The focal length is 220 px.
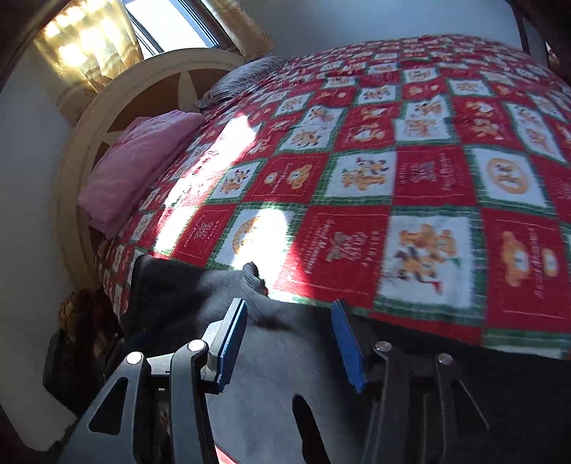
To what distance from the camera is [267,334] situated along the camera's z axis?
0.150 metres

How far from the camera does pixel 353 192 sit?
0.209 metres

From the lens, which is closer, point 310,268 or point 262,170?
point 310,268

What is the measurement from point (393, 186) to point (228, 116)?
655 mm

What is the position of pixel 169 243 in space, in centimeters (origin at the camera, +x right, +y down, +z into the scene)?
(-19.0, -0.3, 31.8)

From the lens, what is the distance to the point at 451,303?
112 mm

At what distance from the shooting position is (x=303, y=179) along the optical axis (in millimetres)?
252

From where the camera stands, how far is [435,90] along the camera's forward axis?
24.2 centimetres

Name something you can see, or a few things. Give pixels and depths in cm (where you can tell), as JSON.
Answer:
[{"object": "pants", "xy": [200, 289], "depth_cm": 20.2}, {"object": "cream round headboard", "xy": [107, 106]}]

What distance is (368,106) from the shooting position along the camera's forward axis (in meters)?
0.299

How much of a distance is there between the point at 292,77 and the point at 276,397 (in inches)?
34.28

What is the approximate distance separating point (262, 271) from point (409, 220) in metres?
0.140

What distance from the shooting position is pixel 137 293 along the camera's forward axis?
26.6cm

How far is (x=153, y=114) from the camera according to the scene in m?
0.859

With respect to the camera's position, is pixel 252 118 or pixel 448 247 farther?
pixel 252 118

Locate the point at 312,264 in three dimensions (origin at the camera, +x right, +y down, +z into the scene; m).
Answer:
(0.021, 0.016, 0.185)

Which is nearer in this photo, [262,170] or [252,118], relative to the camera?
[262,170]

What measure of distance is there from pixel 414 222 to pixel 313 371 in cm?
13.8
